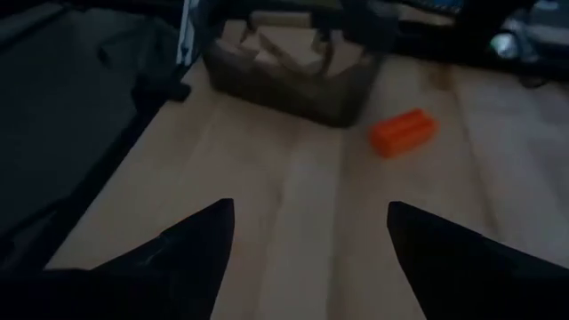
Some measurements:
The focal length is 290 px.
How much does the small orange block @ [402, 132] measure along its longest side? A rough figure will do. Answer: Physically, the small orange block @ [402, 132] is about 7 centimeters in length.
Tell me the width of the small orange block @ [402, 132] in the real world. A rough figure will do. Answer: Measured across, the small orange block @ [402, 132] comes to 4 centimeters.
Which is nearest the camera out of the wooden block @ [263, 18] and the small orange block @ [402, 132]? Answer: In the comparison between the wooden block @ [263, 18] and the small orange block @ [402, 132], the closer to the camera is the small orange block.
